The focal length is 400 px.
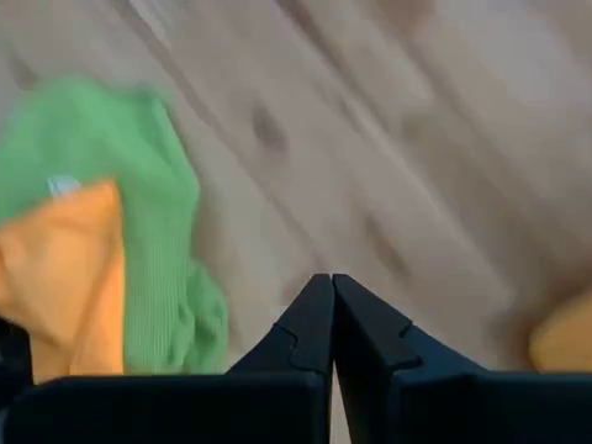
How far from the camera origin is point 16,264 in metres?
0.27

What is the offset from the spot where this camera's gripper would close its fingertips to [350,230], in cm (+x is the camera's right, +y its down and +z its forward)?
(2.8, -1.3, 17.8)

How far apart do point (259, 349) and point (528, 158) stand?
0.892ft

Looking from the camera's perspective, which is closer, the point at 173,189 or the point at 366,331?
the point at 366,331

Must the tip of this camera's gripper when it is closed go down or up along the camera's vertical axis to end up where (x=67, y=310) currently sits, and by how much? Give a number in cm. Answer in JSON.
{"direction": "down", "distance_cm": 3.6}

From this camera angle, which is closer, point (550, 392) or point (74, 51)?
point (550, 392)

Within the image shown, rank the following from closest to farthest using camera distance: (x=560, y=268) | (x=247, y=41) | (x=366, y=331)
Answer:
(x=366, y=331) < (x=560, y=268) < (x=247, y=41)

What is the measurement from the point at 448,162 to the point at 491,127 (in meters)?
0.04

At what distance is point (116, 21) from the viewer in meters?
0.32

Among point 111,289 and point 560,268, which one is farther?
point 560,268

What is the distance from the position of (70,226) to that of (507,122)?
11.93 inches

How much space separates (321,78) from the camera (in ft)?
0.97

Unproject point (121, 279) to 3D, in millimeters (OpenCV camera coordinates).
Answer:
(-108, 35, 246)

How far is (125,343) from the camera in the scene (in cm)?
24.3

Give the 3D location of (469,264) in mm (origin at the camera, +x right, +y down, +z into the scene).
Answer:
(119, 29, 274)

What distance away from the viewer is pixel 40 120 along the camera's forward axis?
0.941 ft

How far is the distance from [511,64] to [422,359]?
0.28 m

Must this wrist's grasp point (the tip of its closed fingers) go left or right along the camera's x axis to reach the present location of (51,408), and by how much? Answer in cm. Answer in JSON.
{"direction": "left", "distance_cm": 3.3}

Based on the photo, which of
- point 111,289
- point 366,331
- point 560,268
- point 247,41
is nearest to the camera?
point 366,331

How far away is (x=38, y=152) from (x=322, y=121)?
201 mm

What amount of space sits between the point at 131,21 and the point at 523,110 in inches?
12.03

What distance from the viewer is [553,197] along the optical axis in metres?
0.27

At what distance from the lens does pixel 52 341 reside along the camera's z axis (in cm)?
24.8

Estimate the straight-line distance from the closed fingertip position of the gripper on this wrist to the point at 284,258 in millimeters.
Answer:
185

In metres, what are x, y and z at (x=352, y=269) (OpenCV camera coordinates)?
(0.040, 0.034, 0.286)

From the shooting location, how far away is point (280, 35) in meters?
0.30

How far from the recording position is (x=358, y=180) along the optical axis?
28.8 centimetres
